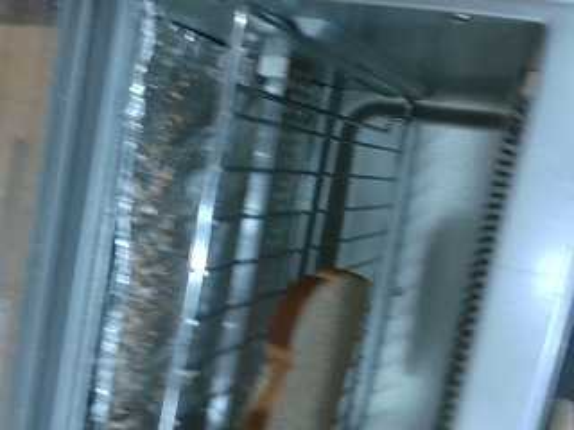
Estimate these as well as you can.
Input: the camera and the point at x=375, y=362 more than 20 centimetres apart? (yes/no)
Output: yes
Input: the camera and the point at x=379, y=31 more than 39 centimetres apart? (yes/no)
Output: no
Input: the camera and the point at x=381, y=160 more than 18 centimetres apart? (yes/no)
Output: yes
